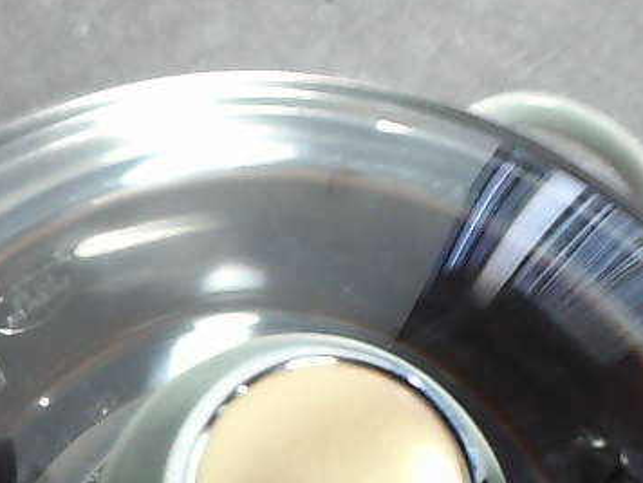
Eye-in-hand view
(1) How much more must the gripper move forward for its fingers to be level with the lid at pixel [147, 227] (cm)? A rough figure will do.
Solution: 9 centimetres.
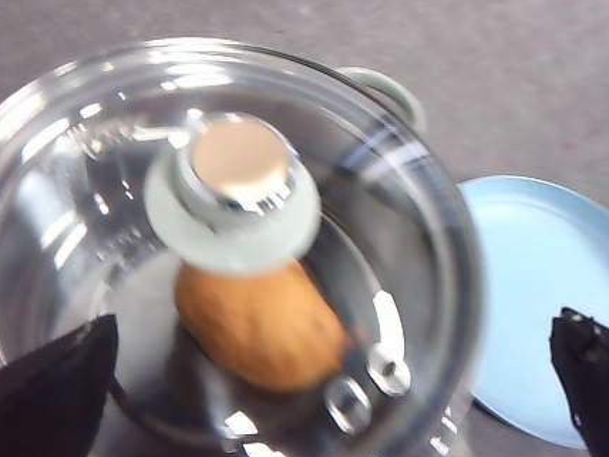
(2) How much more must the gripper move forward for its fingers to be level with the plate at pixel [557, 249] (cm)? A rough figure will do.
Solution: 34 centimetres.
